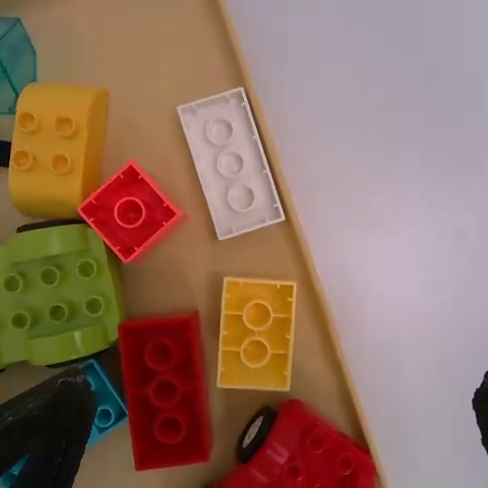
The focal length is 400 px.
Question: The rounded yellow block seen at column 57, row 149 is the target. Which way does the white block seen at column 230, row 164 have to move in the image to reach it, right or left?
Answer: Left.

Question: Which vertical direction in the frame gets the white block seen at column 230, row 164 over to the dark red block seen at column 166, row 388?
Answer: Down.

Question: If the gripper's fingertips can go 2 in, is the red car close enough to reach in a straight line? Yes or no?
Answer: No.

